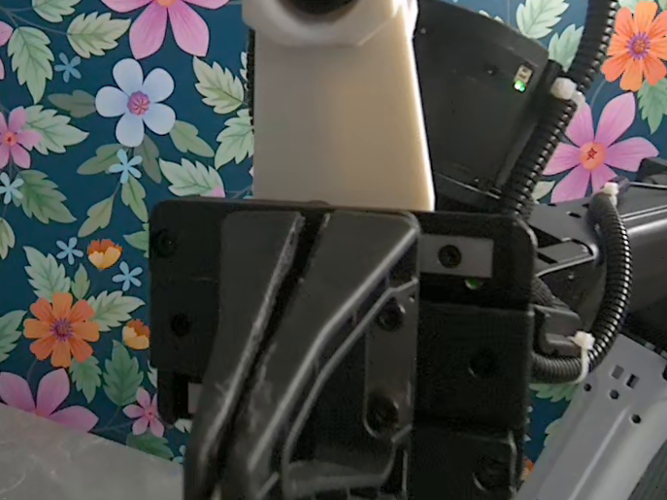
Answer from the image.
Operator: The spot at x=40, y=400 vs the spot at x=330, y=401: is the first one farther from the camera? Format: JSON
Robot: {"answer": true}
Operator: Can you tell if the spot at x=291, y=228 is more than 3 inches away from the camera? Format: JSON
Robot: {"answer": true}
Operator: Is the spot at x=159, y=482 in front of the spot at x=166, y=375, as seen from the camera? Format: JSON
Robot: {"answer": false}
Operator: i need the depth for the spot at x=525, y=110
Give it in inches. Format: JSON
Robot: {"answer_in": 9.7}
Operator: Estimate the distance from the camera to the spot at x=520, y=30. Give it in inches. Format: JSON
Robot: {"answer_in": 28.7}
